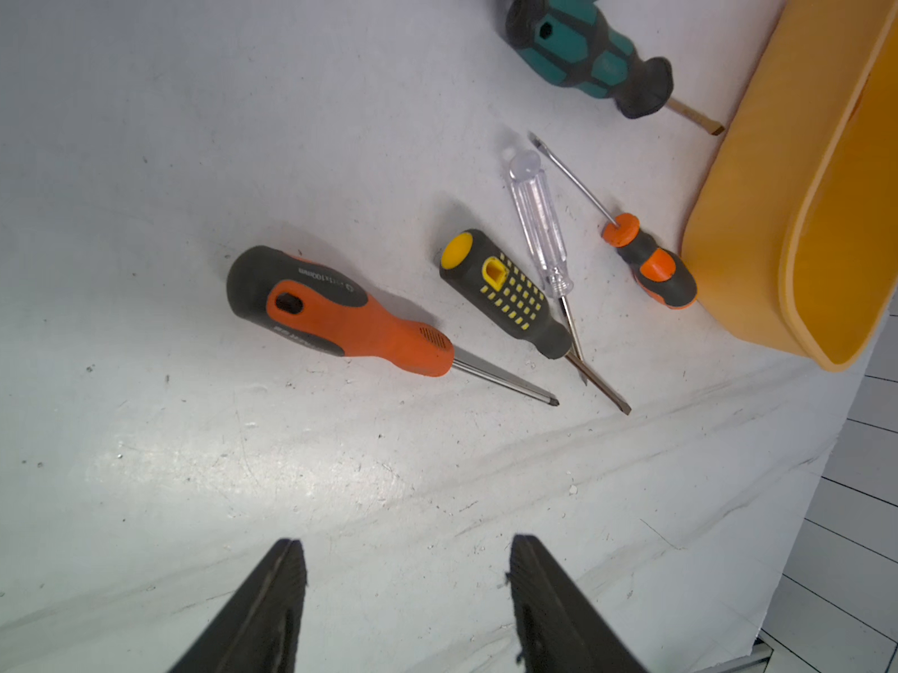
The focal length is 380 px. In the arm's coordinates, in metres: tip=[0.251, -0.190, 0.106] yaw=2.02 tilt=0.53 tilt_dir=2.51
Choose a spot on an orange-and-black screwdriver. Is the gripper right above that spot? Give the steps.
Orange-and-black screwdriver: at (286, 293)
Where the gripper would land: (306, 413)
Offset right in the image ~ -0.011 m
Offset up in the image ~ 0.055 m
Image right, in the arm's axes = (cos(yaw), sin(yaw)) = (cos(2.02), sin(2.02)) = (-0.434, 0.901)
Image up, in the arm's axes = (-sin(yaw), cos(yaw)) = (-0.901, -0.434)
Move = offset right * image right + offset up * image up = -0.011 * (-0.434, 0.901) + 0.055 * (-0.901, -0.434) = (-0.045, -0.034) m
Goal = tip + move = (0.251, -0.190) + (-0.045, -0.034) = (0.206, -0.224) m
Distance to move = sqrt((-0.045)**2 + (-0.034)**2) = 0.056 m
Lined up (within 0.02 m)? 0.056 >= 0.02, so no
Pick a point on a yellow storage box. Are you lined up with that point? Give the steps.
Yellow storage box: at (821, 90)
Where the gripper would land: (306, 413)
Offset right in the image ~ 0.279 m
Offset up in the image ~ 0.148 m
Image right, in the arm's axes = (cos(yaw), sin(yaw)) = (cos(2.02), sin(2.02)) = (-0.434, 0.901)
Image up, in the arm's axes = (-sin(yaw), cos(yaw)) = (-0.901, -0.434)
Move = offset right * image right + offset up * image up = 0.279 * (-0.434, 0.901) + 0.148 * (-0.901, -0.434) = (-0.254, 0.187) m
Goal = tip + move = (0.251, -0.190) + (-0.254, 0.187) = (-0.003, -0.003) m
Distance to move = sqrt((-0.254)**2 + 0.187**2) = 0.315 m
Lined up (within 0.02 m)? 0.315 >= 0.02, so no
